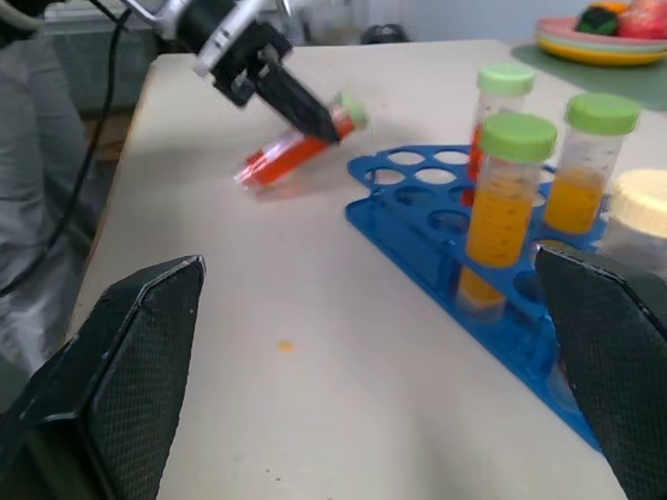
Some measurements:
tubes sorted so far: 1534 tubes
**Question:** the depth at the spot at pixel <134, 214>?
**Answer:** Around 373mm.

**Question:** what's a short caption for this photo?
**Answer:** robot arm handling tubes beside a blue rack

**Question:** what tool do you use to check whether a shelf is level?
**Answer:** a spirit level

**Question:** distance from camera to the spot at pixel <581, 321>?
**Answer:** Looks like 83mm.

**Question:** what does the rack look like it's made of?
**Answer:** it looks like it's made of plastic.

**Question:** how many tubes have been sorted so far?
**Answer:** 1534 tubes

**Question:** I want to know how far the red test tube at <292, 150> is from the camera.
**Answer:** The depth is 364mm.

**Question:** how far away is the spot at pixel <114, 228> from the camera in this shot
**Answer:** It's 357mm away.

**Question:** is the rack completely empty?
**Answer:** no, there are some tubes standing in it.

